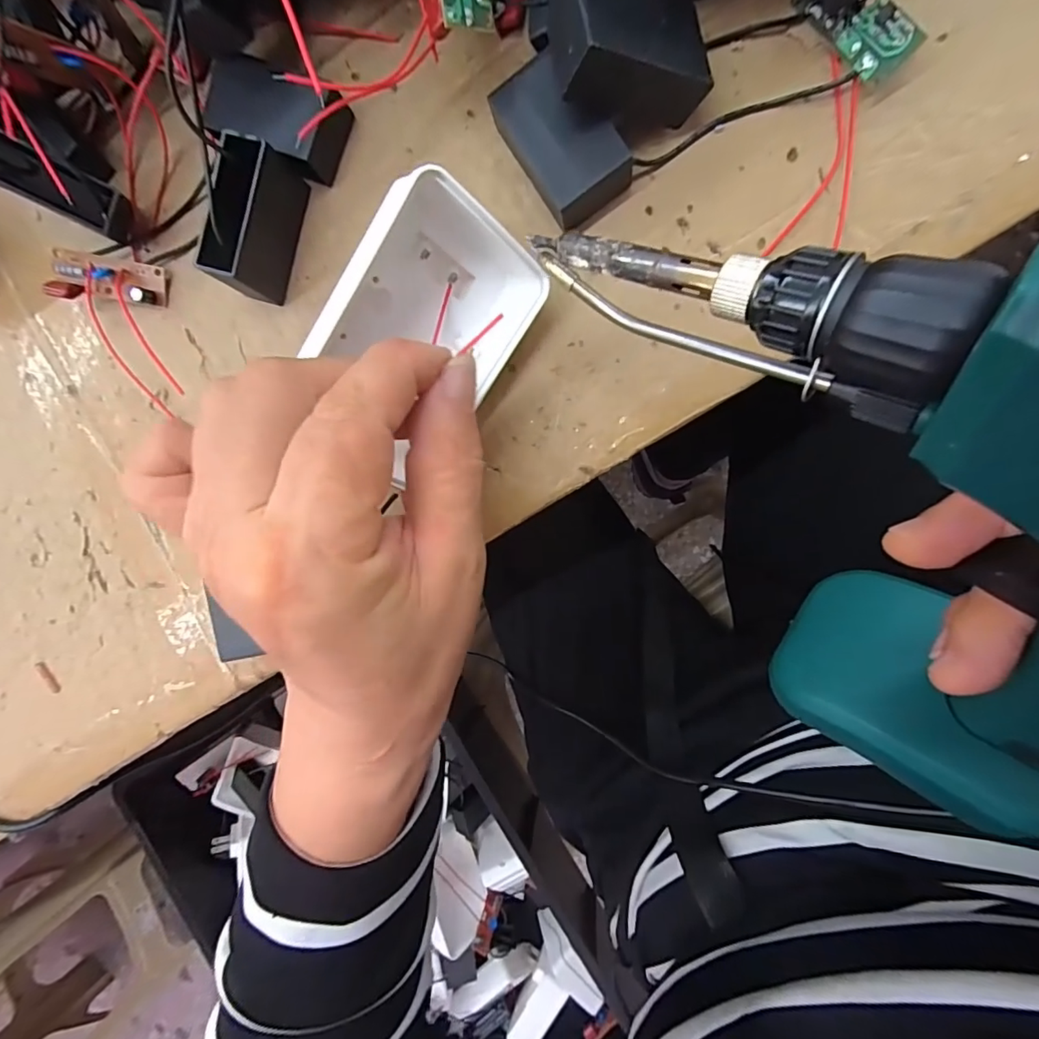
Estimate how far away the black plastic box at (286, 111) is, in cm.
19.2
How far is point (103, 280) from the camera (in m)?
0.202
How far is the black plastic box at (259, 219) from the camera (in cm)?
18.9
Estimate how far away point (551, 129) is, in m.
0.168
